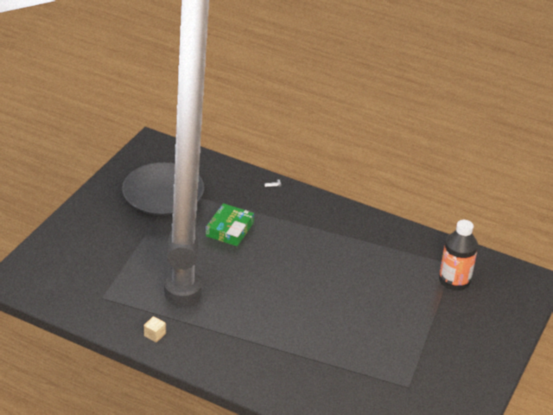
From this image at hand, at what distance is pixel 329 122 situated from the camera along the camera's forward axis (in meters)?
4.316

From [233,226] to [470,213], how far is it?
171.9cm

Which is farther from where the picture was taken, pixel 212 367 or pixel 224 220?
pixel 224 220

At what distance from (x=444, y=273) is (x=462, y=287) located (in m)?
0.047

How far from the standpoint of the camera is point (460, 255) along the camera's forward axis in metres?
2.259

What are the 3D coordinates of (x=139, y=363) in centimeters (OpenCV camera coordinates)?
(-25.0, 28.5, 214.1)

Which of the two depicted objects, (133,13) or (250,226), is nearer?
(250,226)

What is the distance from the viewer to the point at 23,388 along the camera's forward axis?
10.729ft

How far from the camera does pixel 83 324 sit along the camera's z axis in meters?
2.205

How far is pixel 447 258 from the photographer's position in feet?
7.491

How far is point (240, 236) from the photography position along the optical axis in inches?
94.15

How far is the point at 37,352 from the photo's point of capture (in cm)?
337.7

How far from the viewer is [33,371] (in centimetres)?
332.1

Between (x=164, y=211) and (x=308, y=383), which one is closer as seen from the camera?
(x=308, y=383)

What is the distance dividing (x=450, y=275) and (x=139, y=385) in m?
1.289

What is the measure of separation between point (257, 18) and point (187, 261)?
2824 millimetres

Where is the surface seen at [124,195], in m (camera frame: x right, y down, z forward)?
(-0.316, -0.024, 2.444)
